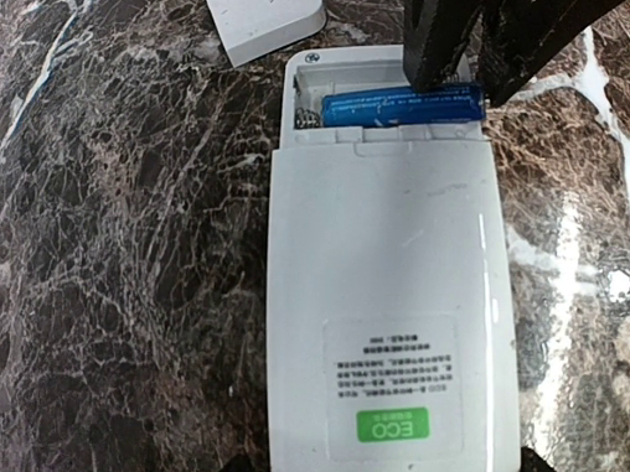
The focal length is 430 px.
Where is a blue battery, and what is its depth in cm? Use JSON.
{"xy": [454, 103], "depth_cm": 9.8}
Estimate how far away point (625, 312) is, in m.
0.10
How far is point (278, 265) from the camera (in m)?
0.09
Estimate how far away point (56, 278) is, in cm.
11.1
